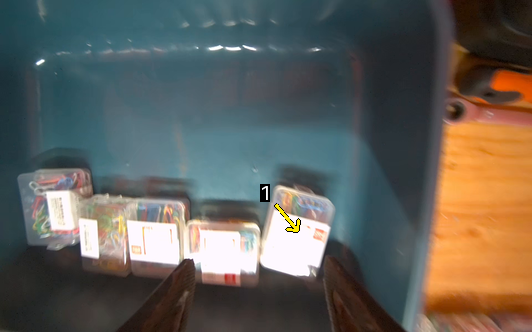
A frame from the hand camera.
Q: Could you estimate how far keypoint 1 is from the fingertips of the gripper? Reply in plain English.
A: Roughly 0.077 meters.
